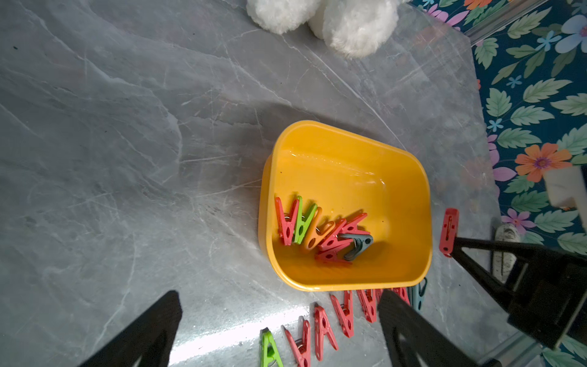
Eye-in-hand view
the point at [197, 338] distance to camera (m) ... 0.21
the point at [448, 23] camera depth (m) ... 0.56
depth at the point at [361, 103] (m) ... 0.35
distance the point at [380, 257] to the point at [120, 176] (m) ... 0.34
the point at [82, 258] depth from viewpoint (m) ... 0.18
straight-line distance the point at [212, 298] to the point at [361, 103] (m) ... 0.35
